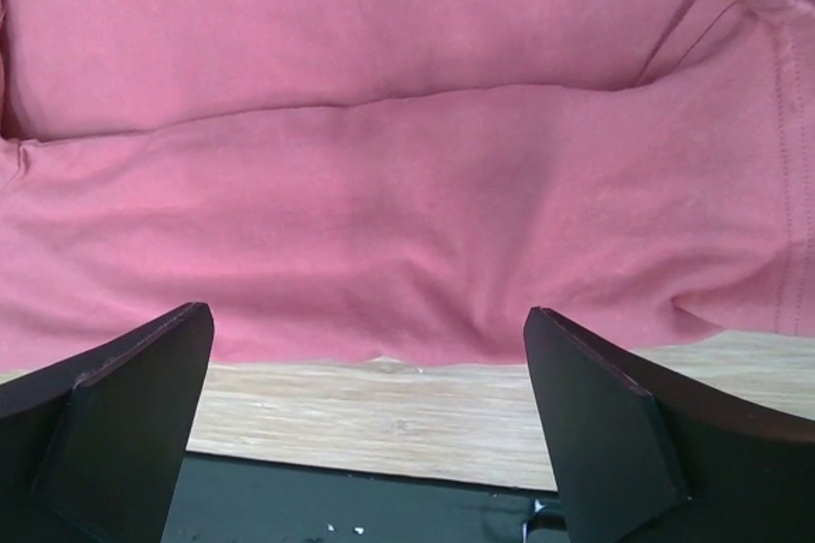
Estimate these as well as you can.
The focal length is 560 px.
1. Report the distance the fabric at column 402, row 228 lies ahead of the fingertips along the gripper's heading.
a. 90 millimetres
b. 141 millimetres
a. 90 millimetres
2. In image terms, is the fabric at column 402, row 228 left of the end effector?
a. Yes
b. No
b. No
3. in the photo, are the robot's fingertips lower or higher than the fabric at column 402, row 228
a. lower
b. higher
a. lower
